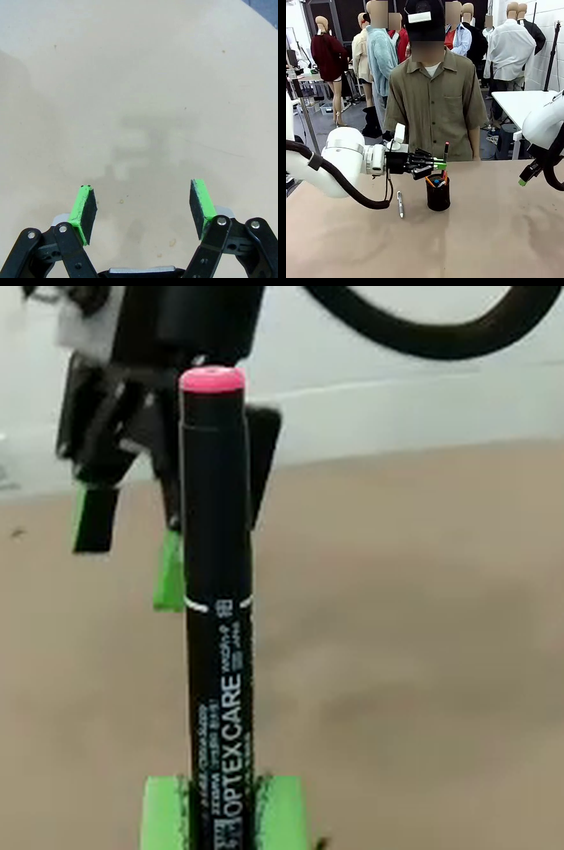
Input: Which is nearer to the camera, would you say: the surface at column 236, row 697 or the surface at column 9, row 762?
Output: surface at column 236, row 697
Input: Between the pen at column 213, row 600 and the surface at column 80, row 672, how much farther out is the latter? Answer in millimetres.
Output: 361
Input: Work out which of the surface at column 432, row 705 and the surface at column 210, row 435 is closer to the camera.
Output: surface at column 210, row 435
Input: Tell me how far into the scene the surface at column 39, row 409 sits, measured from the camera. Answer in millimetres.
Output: 1512
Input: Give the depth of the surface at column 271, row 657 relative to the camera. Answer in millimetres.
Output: 479
